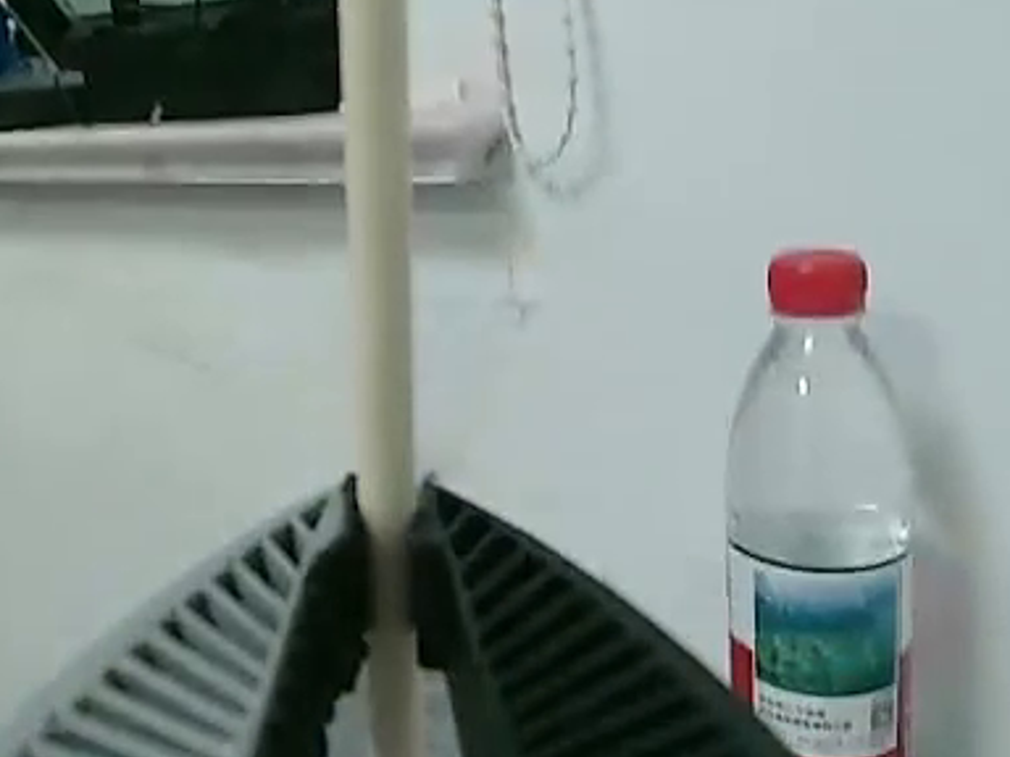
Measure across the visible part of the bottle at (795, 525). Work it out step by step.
True span ≈ 5.9 cm
Edge pixels: (729, 525), (908, 525)
Apparent span = 908 − 729 = 179 px
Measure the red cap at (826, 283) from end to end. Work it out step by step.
True span ≈ 3.1 cm
Edge pixels: (769, 283), (866, 283)
Apparent span = 866 − 769 = 97 px
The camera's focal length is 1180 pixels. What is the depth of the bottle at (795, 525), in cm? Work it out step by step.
Depth = focal length × true span / apparent span = 1180 × 5.9 / 179 = 38.9 cm
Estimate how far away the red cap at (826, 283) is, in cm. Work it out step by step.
Depth = focal length × true span / apparent span = 1180 × 3.1 / 97 = 37.7 cm
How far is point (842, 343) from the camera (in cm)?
39.6
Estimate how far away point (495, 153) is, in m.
0.54
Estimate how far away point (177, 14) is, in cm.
65.6
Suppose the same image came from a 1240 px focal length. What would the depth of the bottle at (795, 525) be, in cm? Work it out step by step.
Depth = focal length × true span / apparent span = 1240 × 5.9 / 179 = 40.9 cm
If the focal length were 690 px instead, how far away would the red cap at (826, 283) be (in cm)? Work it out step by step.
Depth = focal length × true span / apparent span = 690 × 3.1 / 97 = 22.1 cm
